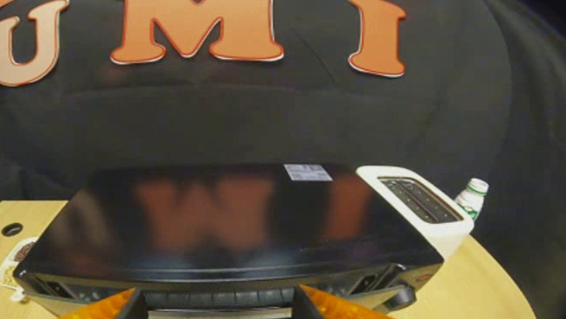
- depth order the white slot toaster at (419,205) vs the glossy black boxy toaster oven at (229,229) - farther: white slot toaster
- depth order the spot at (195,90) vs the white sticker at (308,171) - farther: spot at (195,90)
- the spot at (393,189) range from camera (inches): 18.1
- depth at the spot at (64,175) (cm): 59.5
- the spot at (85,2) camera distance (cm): 43.9
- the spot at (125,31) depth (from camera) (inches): 19.7
